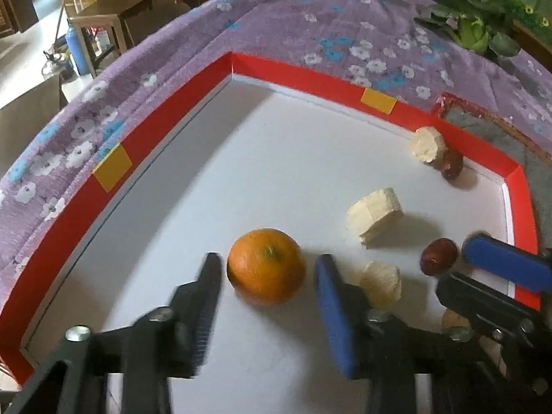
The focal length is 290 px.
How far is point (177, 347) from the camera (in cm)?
6.9
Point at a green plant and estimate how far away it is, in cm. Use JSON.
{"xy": [475, 27], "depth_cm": 28.7}
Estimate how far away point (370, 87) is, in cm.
23.8
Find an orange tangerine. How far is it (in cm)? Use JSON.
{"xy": [266, 265], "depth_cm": 10.3}
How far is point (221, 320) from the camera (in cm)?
12.1
